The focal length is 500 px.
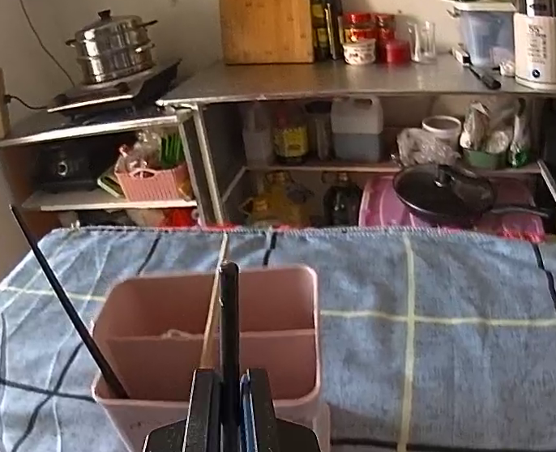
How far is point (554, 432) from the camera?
0.332 metres

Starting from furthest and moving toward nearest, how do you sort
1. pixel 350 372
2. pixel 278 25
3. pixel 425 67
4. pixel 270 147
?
pixel 270 147 → pixel 278 25 → pixel 425 67 → pixel 350 372

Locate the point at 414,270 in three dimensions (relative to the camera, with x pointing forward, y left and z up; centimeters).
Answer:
(54.3, -15.3, -4.8)

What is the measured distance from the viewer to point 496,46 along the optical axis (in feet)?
4.104

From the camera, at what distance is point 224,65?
1.628 metres

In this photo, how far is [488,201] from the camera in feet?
4.266

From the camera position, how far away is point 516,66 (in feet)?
3.637

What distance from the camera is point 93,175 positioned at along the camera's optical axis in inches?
62.41

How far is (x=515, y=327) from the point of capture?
17.56 inches

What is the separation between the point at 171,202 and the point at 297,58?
607 millimetres

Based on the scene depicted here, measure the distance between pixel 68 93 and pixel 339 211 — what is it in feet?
3.217

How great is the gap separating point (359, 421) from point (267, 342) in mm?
130

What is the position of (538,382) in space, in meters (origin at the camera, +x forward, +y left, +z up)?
(0.376, -0.230, -0.130)

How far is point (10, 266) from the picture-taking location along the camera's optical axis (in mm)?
1586

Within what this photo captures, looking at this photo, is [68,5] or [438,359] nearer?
[438,359]

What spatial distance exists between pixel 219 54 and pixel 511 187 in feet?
3.503

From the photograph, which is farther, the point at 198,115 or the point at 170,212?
the point at 170,212

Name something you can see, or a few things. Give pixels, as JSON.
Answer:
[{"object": "black chopstick", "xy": [70, 302]}]
